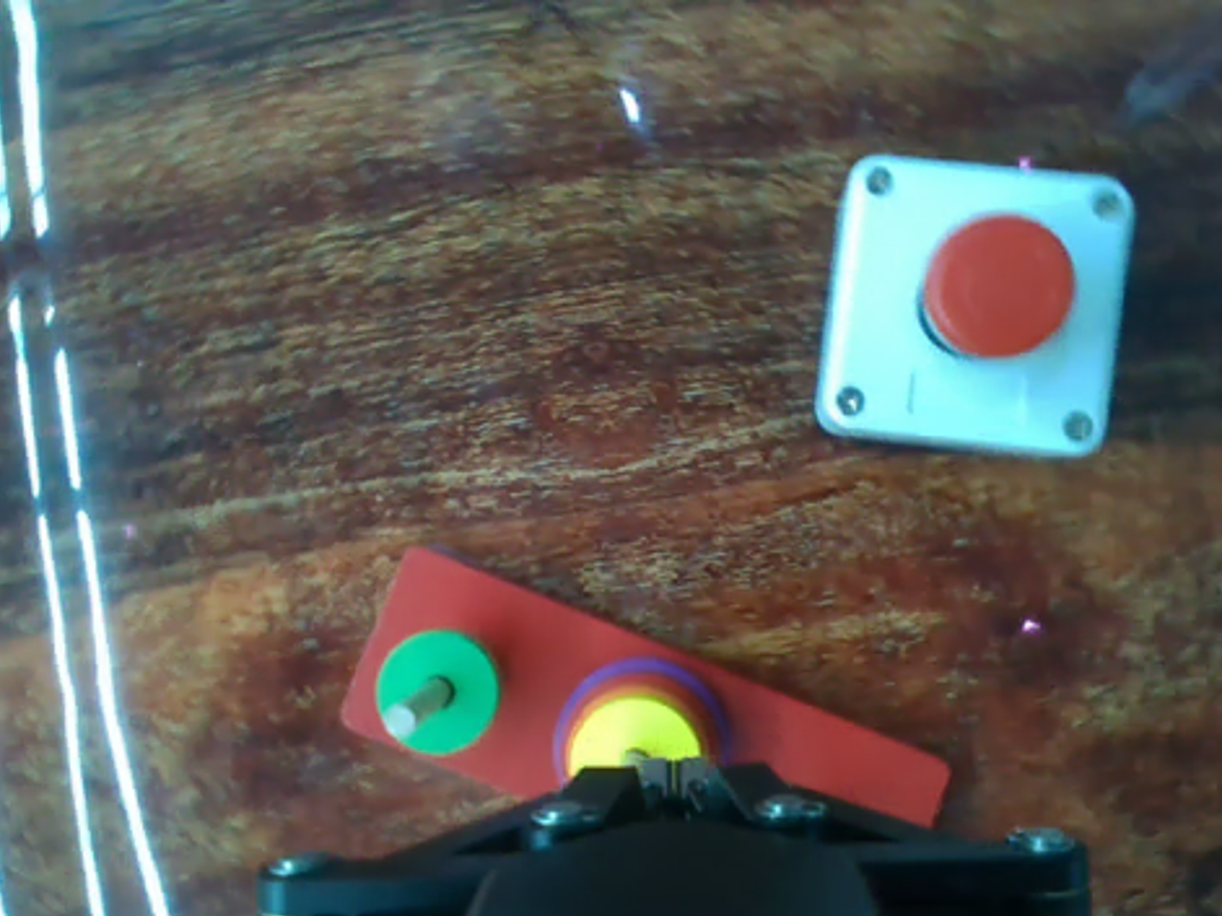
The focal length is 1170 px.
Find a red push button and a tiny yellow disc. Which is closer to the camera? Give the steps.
Red push button: pixel (974, 307), depth ≈ 26.7 cm
Tiny yellow disc: pixel (613, 733), depth ≈ 32.2 cm
Comparison: 26.7 < 32.2
Answer: red push button
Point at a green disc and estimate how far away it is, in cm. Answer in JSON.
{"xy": [434, 694], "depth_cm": 31.2}
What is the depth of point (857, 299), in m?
0.296
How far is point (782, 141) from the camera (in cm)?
36.5
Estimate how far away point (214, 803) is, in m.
0.367
